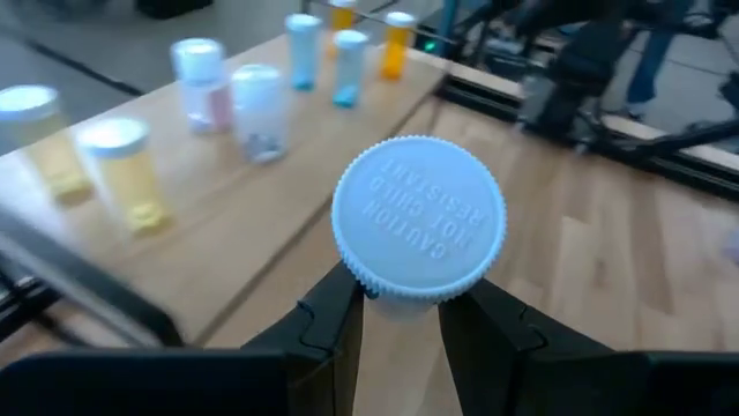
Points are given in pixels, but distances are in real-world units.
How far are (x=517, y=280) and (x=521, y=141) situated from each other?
0.30m

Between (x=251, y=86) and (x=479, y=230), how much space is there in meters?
0.23

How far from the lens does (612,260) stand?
1.502ft

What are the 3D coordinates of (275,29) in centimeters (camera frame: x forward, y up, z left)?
(293.1, 142.9, 76.1)

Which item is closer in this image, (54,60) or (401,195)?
(401,195)

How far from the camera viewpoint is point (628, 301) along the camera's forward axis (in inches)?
16.38

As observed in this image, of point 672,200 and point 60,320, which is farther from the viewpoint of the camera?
point 672,200

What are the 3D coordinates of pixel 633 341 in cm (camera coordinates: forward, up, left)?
(37.8, -13.3, -26.7)

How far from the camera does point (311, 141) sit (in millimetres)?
301

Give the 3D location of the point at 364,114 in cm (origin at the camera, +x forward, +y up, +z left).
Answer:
(34.3, 8.8, 0.7)

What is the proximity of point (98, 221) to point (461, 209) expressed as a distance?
0.23 metres

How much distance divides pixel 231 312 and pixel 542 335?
16.7cm

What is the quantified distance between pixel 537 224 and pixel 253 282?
1.314 ft

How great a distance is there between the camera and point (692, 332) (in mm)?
396

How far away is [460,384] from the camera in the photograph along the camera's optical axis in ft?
0.28

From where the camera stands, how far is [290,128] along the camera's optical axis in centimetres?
31.1

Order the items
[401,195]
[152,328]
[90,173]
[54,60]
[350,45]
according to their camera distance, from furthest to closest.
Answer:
1. [54,60]
2. [350,45]
3. [90,173]
4. [152,328]
5. [401,195]

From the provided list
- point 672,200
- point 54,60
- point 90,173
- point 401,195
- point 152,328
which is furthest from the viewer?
point 54,60

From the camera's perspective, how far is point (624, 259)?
46.2 centimetres

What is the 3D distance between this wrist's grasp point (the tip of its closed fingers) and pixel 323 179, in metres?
0.17

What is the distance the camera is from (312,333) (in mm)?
63

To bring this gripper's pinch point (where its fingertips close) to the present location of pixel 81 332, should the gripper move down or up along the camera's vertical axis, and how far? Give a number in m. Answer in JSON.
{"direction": "down", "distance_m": 0.083}

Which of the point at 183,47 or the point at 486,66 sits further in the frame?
the point at 486,66

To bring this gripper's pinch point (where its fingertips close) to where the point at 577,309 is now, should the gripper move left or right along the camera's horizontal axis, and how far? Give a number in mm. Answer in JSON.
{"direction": "right", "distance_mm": 211}

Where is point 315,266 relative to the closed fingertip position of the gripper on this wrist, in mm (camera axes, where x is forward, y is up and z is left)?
(283, -39, 69)

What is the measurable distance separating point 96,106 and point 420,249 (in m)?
2.36

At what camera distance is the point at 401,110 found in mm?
357
